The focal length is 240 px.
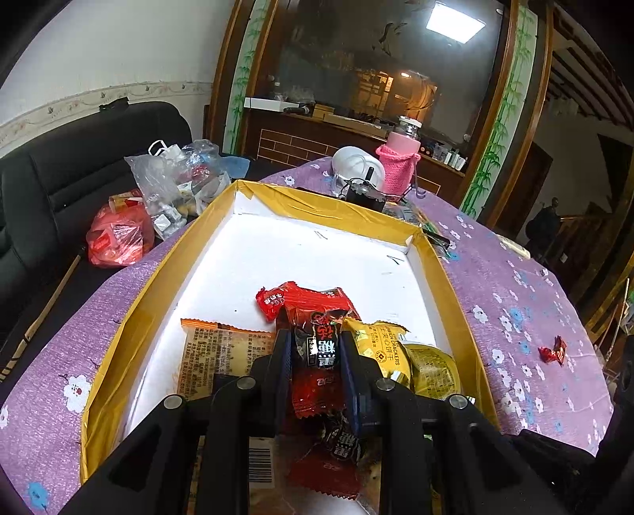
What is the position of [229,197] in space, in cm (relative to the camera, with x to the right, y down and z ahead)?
(-8.9, -8.0, 23.9)

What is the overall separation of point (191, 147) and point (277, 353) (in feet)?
3.58

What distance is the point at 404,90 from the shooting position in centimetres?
94.4

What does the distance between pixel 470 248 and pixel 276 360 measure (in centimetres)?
46.5

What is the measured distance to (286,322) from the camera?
0.398ft

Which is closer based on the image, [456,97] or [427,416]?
[427,416]

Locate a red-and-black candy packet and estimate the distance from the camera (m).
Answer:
[317,357], 0.108 m

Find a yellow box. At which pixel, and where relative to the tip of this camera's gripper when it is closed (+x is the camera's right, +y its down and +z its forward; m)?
(324,202), offset (0.013, -0.114, 0.136)

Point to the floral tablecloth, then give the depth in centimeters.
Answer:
(515,285), 36.1 centimeters

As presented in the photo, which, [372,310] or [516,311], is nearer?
[372,310]

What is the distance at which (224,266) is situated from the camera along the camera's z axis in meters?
0.21

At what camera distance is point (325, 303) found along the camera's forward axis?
127 millimetres

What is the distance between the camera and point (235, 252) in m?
0.22

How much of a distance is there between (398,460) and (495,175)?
4.994 ft

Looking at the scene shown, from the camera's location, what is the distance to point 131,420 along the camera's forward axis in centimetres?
9.0

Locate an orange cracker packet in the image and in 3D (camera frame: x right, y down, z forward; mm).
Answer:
(222, 357), at (-52, 48, 127)

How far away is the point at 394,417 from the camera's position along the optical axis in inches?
2.40

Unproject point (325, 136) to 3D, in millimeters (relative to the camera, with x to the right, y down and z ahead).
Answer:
(59, -658, 1039)

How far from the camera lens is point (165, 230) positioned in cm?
69.7

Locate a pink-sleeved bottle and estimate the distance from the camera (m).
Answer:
(398,161), 0.416 m

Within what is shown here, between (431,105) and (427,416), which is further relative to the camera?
(431,105)

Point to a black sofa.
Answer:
[80,177]

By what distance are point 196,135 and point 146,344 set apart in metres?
1.69
